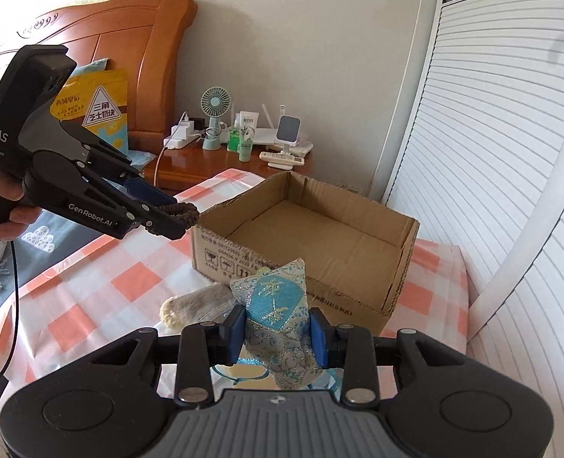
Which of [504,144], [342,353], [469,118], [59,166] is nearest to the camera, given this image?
[342,353]

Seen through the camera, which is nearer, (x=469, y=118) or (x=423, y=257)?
(x=423, y=257)

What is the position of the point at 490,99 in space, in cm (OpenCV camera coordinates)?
(44.7, -28.9, 43.9)

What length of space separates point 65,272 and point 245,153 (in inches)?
24.31

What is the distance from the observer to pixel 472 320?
371mm

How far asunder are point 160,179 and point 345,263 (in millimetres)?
578

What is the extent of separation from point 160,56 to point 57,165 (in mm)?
857

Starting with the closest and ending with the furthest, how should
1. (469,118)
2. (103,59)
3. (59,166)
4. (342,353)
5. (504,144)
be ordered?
(342,353) < (59,166) < (504,144) < (469,118) < (103,59)

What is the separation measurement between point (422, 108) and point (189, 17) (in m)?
0.860

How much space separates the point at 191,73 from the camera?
0.941 metres

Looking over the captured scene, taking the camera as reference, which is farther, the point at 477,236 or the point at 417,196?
the point at 417,196

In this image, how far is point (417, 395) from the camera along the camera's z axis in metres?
0.051

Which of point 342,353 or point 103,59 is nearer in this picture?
point 342,353

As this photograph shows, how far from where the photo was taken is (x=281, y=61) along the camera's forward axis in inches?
35.54

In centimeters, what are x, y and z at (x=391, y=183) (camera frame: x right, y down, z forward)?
(42.5, -17.9, 103.6)

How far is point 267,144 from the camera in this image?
93.2 centimetres

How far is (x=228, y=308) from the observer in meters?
0.304

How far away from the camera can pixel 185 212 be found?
0.240 m

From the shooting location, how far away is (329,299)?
0.271m

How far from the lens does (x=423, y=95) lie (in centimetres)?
81.4

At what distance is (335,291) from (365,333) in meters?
0.182

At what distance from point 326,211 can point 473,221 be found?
314 millimetres

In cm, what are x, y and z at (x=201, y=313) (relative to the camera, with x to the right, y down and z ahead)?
(-8.7, 9.1, 28.9)
